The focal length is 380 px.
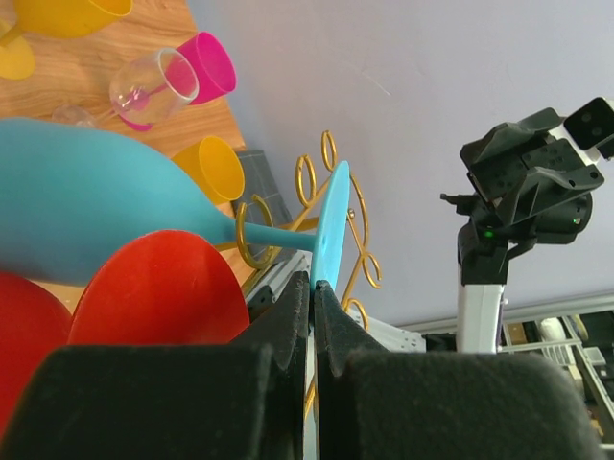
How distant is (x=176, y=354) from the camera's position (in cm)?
3.4

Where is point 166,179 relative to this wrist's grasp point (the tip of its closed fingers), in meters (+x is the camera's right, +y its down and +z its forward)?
(-0.064, -0.042, 0.017)

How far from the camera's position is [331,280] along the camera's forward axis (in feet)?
0.568

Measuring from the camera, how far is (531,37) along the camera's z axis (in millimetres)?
661

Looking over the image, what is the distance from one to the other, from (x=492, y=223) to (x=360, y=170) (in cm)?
41.9

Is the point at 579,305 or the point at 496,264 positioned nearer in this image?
the point at 496,264

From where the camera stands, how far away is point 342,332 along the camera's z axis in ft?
0.284

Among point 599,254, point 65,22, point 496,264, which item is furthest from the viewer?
point 599,254

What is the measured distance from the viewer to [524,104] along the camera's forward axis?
27.60 inches

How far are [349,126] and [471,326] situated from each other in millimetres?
486

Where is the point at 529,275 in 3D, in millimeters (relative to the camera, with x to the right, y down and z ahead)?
(468, 91, 804)

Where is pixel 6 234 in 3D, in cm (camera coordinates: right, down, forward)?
(-12.1, 0.0, 14.6)

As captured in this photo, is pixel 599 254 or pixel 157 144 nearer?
pixel 157 144

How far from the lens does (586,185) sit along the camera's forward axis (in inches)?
13.51

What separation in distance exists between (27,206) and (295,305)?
11.8 centimetres

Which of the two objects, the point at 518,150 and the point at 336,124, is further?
the point at 336,124

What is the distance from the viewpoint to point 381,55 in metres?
0.749

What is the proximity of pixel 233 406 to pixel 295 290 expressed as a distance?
0.087 metres

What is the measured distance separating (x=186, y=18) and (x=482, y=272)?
742mm

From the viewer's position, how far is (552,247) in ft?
2.530

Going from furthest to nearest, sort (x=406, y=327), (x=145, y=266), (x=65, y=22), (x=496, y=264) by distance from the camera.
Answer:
(x=406, y=327) → (x=496, y=264) → (x=65, y=22) → (x=145, y=266)

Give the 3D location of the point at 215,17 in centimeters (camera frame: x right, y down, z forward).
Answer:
(-21.7, -48.0, 82.5)

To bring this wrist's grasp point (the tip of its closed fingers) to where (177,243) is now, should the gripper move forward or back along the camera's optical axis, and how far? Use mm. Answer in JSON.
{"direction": "back", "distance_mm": 38}

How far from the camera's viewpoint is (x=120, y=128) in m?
0.543

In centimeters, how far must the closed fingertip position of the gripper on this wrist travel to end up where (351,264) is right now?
79.8

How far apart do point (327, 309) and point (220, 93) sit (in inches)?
18.95

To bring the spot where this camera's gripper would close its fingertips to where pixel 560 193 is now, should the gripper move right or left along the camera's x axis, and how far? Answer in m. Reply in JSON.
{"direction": "right", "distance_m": 0.233}
